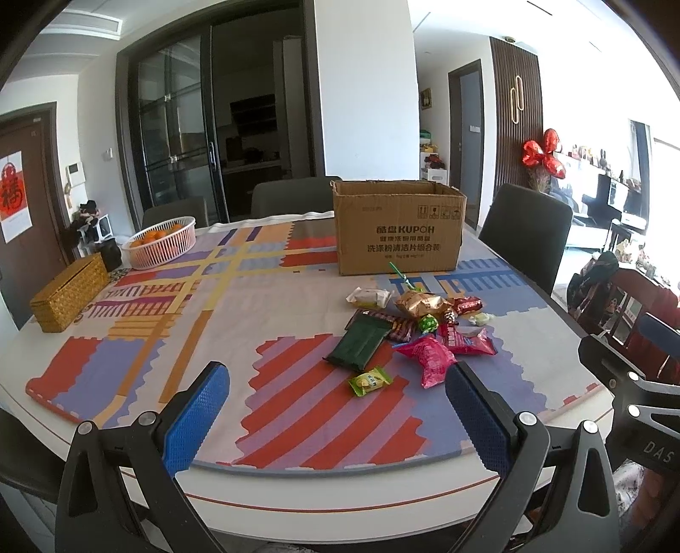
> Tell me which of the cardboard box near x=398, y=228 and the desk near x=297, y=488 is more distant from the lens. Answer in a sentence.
Looking at the cardboard box near x=398, y=228 and the desk near x=297, y=488, the one further back is the cardboard box.
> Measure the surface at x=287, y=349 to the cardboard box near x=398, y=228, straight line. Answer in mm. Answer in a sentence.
Taking depth into account, the surface at x=287, y=349 and the cardboard box near x=398, y=228 are 263mm apart.
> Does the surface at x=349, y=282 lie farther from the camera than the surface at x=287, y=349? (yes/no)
Yes
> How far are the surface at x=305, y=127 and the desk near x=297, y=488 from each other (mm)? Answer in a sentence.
The distance separating the surface at x=305, y=127 and the desk near x=297, y=488 is roughly 1745mm.
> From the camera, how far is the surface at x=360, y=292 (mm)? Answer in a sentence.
The range from the camera to the surface at x=360, y=292 is 386mm.
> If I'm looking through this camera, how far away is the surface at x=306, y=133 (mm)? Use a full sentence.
The distance from the camera to the surface at x=306, y=133 comes out to 1453mm.
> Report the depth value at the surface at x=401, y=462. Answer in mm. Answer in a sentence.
The range from the camera to the surface at x=401, y=462 is 188mm.
